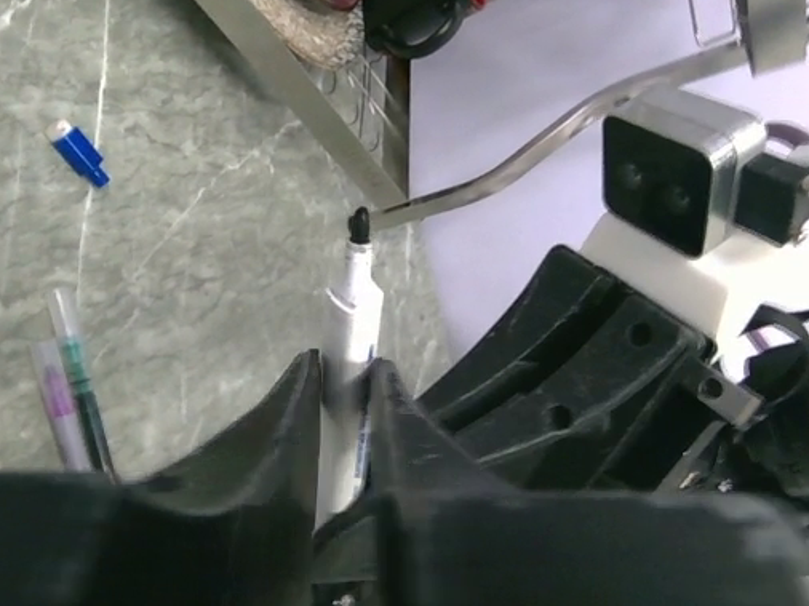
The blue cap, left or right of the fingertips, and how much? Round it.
left by 6 in
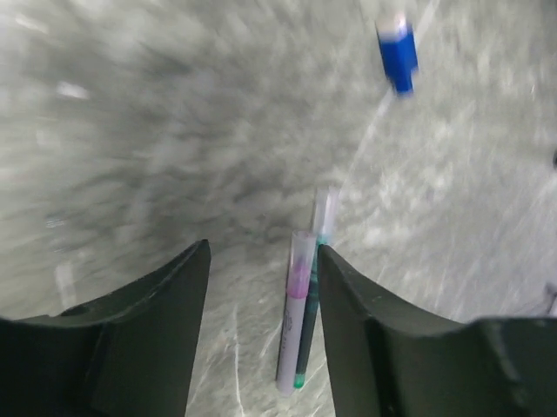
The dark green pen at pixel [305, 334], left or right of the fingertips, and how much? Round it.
right by 1 in
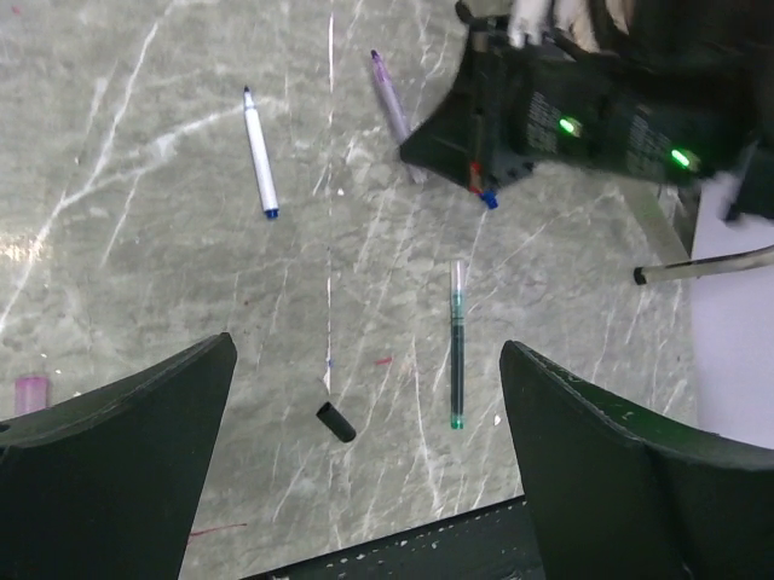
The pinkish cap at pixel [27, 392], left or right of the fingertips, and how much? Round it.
left by 7 in
